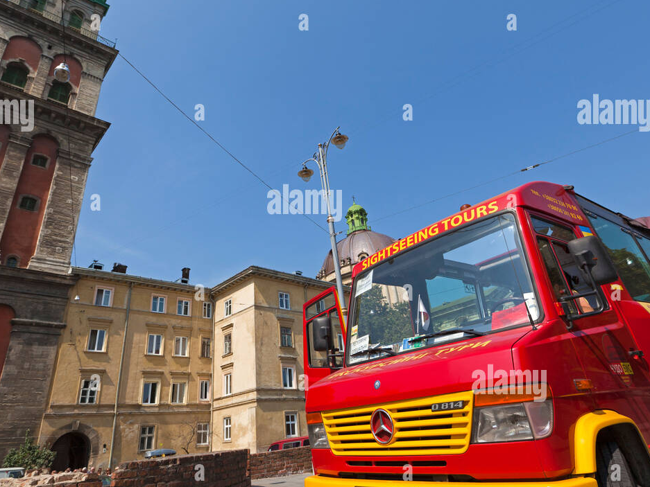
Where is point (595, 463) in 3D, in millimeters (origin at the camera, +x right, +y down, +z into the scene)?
(1932, 1577, 3053)

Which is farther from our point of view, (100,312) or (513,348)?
(100,312)

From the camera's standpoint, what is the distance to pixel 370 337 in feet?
17.1

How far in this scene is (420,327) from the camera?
471cm

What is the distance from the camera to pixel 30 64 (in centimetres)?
2826

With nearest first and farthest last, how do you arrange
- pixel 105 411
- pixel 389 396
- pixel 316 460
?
pixel 389 396 < pixel 316 460 < pixel 105 411

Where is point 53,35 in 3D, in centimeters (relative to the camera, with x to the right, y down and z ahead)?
(-2093, -1597, 2993)

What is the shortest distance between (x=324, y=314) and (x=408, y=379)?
321 cm

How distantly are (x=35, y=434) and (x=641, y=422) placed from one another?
1069 inches

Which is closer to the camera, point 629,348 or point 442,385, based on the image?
point 442,385

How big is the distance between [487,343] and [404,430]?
1.06 metres

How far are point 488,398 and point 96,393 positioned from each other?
94.7 feet

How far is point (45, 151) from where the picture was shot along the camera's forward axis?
27.4 metres

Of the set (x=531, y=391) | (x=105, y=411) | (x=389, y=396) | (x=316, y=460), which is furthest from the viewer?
(x=105, y=411)

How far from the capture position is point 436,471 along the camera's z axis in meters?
3.37

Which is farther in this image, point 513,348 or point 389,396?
point 389,396

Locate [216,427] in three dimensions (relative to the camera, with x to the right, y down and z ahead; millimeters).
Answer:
(-7998, 13512, 29763)

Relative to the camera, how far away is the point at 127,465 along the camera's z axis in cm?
828

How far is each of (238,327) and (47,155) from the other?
18.3 meters

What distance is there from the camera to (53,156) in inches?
1085

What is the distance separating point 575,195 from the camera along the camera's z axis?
18.1ft

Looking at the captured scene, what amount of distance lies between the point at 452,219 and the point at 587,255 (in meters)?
1.45

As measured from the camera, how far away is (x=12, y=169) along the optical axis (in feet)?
82.8
